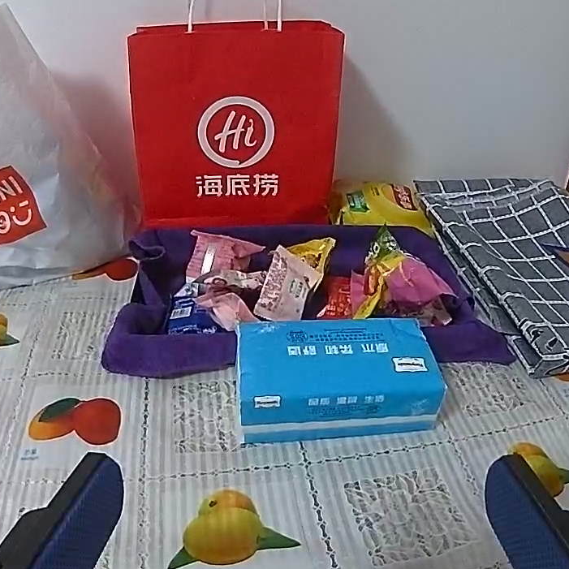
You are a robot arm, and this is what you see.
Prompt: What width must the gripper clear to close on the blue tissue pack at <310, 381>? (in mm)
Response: 92 mm

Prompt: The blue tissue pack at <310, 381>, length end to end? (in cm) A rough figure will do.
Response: 15 cm

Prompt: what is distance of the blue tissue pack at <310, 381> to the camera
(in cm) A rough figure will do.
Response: 36 cm

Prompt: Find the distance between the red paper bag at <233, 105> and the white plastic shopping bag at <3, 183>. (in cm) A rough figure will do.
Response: 26 cm

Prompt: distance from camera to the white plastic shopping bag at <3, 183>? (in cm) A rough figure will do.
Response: 45 cm

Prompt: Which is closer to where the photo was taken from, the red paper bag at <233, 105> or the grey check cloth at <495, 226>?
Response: the red paper bag

